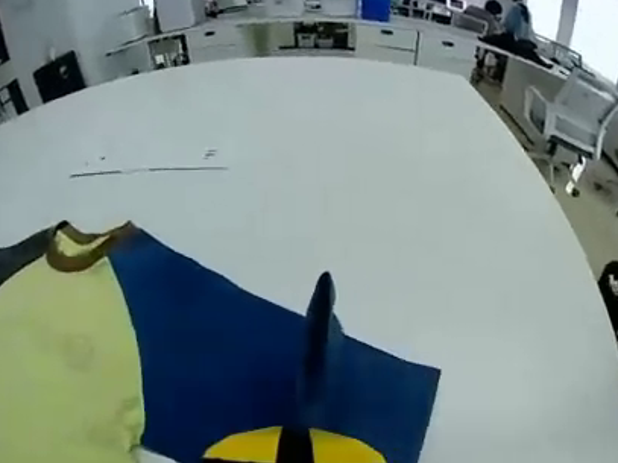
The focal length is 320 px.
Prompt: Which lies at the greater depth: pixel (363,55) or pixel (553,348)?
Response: pixel (363,55)

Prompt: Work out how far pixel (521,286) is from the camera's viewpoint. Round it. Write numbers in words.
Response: twenty-five centimetres

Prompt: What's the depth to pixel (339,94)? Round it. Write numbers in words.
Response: fifty-seven centimetres

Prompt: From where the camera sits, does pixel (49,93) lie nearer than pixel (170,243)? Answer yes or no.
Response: no

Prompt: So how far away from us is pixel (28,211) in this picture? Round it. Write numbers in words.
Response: thirty-six centimetres

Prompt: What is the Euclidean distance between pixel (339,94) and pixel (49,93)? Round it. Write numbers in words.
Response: two hundred sixty-six centimetres

